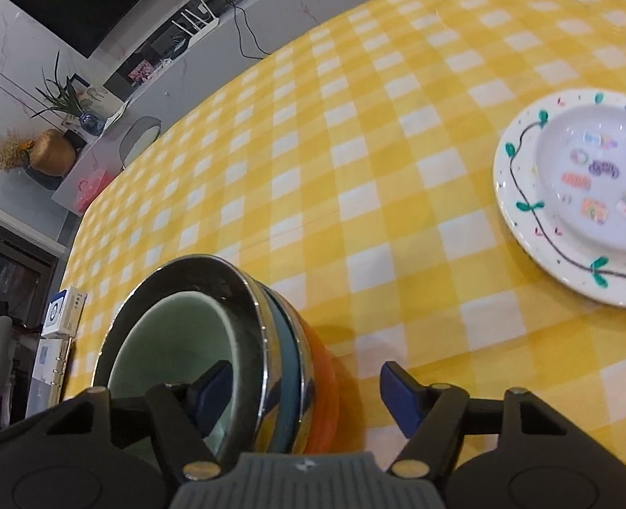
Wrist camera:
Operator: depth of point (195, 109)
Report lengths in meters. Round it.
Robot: 0.50
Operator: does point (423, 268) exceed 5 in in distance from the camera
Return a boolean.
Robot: True
